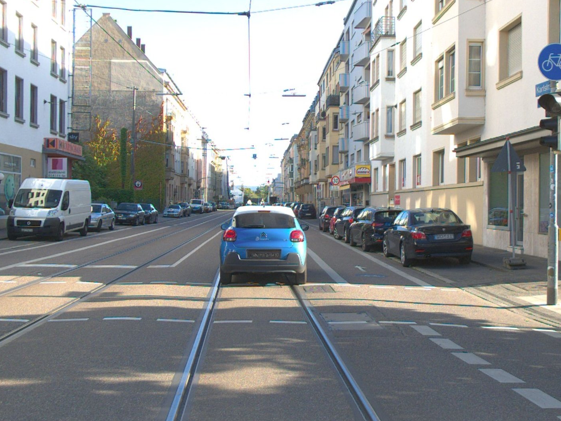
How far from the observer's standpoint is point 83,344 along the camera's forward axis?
6.99m

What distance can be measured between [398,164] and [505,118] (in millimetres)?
16232

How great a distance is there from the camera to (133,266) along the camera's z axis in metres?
15.8

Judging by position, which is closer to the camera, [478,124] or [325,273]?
[325,273]

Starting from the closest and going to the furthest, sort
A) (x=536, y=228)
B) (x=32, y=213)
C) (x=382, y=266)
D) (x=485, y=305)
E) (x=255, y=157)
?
(x=485, y=305) → (x=382, y=266) → (x=536, y=228) → (x=32, y=213) → (x=255, y=157)

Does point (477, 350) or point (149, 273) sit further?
point (149, 273)

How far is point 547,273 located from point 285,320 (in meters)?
7.59

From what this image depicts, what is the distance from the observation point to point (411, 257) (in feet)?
55.8

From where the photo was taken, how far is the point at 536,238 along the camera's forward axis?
18.1 m

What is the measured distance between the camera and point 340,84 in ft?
189

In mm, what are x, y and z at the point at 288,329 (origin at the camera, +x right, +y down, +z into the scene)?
(101, 1399, 7963)

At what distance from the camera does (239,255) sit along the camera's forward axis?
11.6 meters

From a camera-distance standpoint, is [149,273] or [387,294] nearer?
[387,294]

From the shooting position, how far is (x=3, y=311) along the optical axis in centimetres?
922

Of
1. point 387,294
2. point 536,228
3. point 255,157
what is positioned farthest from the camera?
point 255,157

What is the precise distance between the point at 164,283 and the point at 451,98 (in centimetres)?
1466

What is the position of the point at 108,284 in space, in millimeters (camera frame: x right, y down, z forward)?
(-3276, 1342, 12338)

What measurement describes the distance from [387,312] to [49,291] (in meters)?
5.90

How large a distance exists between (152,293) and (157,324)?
9.28 feet

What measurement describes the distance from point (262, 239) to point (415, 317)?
144 inches

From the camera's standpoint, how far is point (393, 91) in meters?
37.7

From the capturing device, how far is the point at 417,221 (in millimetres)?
16798

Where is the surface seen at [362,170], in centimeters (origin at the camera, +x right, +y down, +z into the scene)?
(587, -273, 4557)
